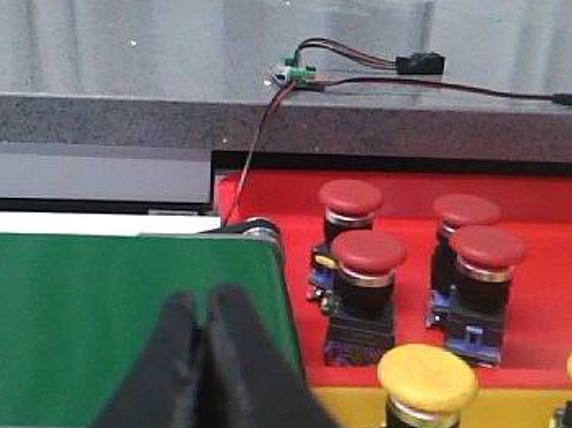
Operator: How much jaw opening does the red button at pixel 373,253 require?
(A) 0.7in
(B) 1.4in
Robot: B
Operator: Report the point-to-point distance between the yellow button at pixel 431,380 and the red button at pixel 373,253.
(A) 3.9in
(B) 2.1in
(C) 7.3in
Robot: A
